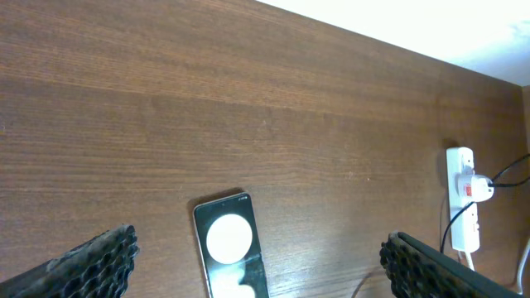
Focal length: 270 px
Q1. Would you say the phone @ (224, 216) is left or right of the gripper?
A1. left

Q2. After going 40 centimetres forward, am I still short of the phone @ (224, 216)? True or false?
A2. false

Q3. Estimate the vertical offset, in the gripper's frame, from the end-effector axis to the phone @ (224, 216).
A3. 13.6 centimetres down

